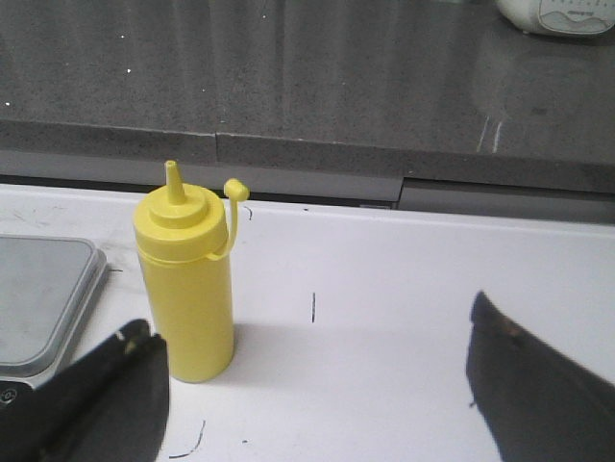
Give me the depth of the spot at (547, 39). 0.868 meters
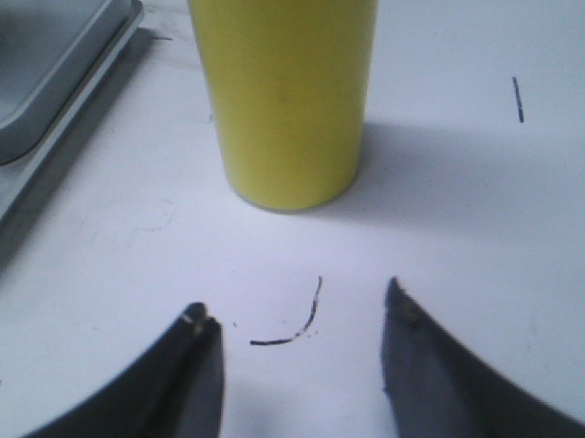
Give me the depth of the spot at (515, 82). 0.254 meters
